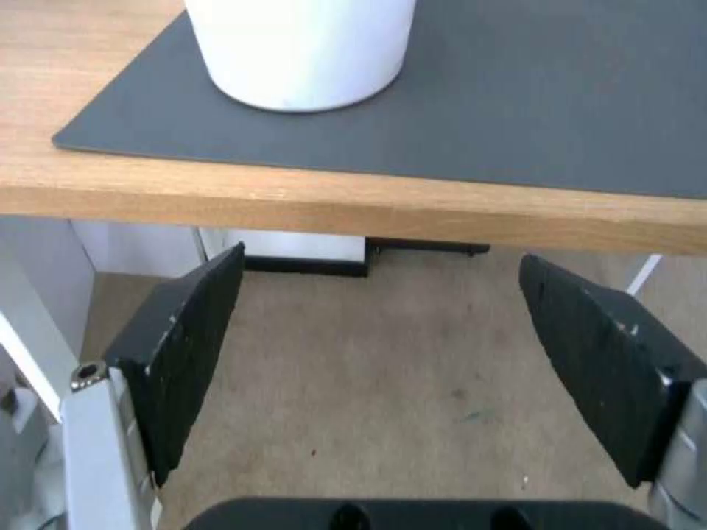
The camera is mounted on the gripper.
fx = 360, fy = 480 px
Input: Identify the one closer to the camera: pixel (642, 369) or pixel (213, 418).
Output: Pixel (642, 369) is the nearer one.
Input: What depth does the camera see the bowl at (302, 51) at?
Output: Maybe 27.7 centimetres.
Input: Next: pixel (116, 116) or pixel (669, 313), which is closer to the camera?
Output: Going with pixel (116, 116).
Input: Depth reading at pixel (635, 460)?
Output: Roughly 8.0 centimetres.
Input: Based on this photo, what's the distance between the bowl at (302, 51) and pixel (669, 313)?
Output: About 150.2 centimetres apart.
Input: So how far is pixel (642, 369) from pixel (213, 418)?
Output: roughly 101.9 centimetres
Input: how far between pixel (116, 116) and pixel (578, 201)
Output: Close to 37.7 centimetres.
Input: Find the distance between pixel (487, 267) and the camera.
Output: 128.5 centimetres or so.
